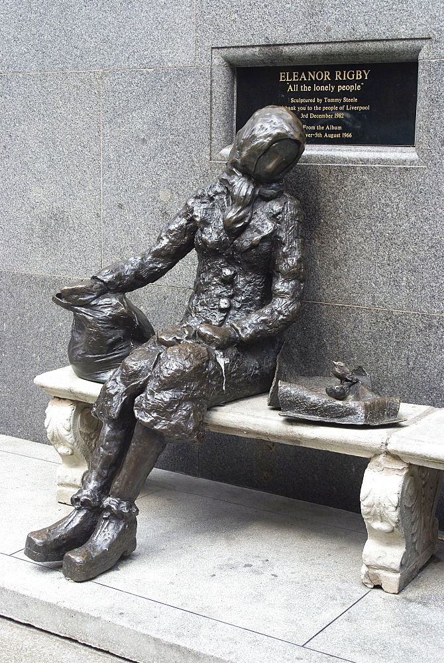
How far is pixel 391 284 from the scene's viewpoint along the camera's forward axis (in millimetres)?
4605

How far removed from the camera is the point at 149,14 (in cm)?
517

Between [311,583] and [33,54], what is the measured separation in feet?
12.4

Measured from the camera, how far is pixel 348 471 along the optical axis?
4848mm

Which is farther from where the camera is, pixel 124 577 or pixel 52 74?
pixel 52 74

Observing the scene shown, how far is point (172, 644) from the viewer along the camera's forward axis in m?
3.38

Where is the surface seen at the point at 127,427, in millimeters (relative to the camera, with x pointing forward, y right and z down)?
(4160, -450, 459)

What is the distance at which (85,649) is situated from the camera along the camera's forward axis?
3615mm

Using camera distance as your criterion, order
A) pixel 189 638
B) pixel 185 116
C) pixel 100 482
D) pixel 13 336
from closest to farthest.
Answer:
pixel 189 638, pixel 100 482, pixel 185 116, pixel 13 336

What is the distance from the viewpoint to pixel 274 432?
407 centimetres

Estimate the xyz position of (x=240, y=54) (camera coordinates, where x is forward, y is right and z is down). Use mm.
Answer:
(4863, 105, -1540)

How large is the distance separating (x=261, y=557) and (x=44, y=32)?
11.8 feet

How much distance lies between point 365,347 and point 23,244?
2.54 m

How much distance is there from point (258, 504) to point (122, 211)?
199 centimetres

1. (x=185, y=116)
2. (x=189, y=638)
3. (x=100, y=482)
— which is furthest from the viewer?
(x=185, y=116)

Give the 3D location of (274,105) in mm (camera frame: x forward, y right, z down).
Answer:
(4859, 293, -1259)

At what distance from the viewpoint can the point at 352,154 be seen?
4629mm

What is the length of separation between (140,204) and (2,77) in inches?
55.2

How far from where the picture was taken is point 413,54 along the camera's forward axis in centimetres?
444

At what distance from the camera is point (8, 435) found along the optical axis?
624cm

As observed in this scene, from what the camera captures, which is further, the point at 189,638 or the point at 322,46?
the point at 322,46

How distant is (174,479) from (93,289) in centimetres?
137
